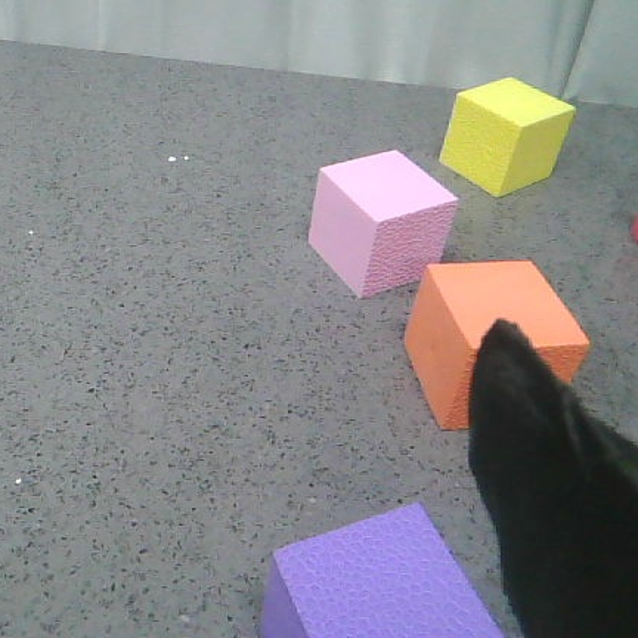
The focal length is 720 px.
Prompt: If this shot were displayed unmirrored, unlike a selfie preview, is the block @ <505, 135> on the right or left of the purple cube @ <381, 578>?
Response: right

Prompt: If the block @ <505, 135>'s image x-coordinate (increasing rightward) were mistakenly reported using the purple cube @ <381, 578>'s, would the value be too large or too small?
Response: too small

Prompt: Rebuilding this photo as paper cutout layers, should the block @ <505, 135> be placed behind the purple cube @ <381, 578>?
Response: yes

